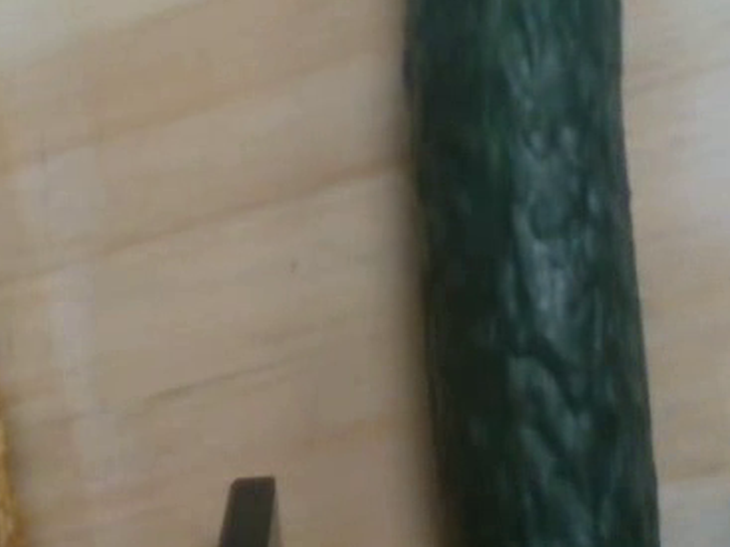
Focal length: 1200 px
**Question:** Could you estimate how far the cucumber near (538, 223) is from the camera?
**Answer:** 20.2 centimetres

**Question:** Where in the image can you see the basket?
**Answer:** I can't spot any basket.

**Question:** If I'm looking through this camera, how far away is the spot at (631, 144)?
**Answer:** 23.3 centimetres

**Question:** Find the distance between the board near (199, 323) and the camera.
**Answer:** 24.4 centimetres

